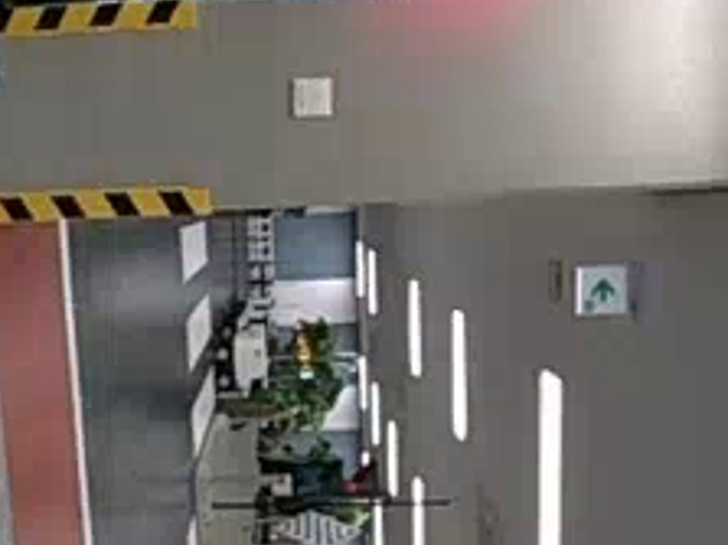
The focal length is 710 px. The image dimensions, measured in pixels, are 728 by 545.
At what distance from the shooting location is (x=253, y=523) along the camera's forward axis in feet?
33.678

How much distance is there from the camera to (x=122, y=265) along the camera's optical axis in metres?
4.351

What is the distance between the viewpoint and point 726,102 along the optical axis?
2.486 metres

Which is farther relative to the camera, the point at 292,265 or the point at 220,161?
the point at 292,265

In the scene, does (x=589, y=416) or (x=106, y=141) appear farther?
(x=589, y=416)

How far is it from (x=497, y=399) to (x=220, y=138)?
4.112 meters

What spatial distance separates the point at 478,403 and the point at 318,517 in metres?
4.717

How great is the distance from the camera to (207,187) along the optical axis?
2.343m

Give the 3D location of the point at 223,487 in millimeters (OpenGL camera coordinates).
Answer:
(-1681, -2568, -8226)

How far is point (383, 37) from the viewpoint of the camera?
7.744 ft

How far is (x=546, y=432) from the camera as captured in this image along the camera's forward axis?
15.281 ft

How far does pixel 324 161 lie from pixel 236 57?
45.4 cm

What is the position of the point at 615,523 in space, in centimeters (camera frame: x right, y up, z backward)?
(127.3, -130.1, -385.2)

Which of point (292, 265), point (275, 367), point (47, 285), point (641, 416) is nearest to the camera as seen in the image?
point (47, 285)

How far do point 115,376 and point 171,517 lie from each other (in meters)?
2.078

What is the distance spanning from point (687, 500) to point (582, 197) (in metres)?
1.685

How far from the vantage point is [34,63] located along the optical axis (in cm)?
224.4

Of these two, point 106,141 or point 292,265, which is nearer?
point 106,141

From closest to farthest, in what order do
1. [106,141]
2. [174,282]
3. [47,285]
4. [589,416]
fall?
[106,141], [47,285], [589,416], [174,282]

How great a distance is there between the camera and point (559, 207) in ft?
14.640

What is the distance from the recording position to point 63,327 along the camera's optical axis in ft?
10.470

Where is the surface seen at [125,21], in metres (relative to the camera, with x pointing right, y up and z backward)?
(-0.794, 0.842, -2.267)

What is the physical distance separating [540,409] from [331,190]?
3058mm
